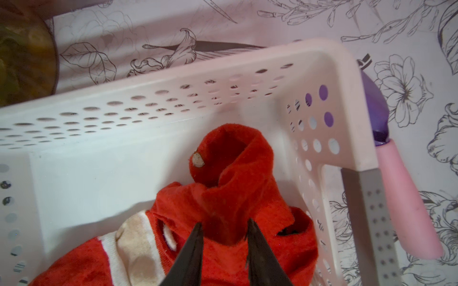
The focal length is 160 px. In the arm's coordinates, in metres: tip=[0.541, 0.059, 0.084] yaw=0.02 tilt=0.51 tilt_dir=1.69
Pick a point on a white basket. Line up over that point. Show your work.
White basket: at (173, 82)
Going straight down, the gripper lands at: (229, 197)
Error right in the image ≈ -0.027 m
Error up in the image ≈ 0.080 m
Image right, in the arm's axes = (cos(yaw), sin(yaw)) = (cos(0.02), sin(0.02)) = (1.000, 0.020)
Image up, in the arm's axes = (-sin(yaw), cos(yaw)) = (-0.020, 1.000)
Move = error right × image right + error up × image up = -0.027 × (1.000, 0.020) + 0.080 × (-0.020, 1.000) = (-0.029, 0.079) m
Goal = tip + move = (0.541, 0.059) + (-0.029, 0.079) = (0.512, 0.138) m
Length of the move = √((-0.029)² + 0.079²) = 0.084 m
Lined up already (within 0.02 m)? 0.084 ≥ 0.02, so no
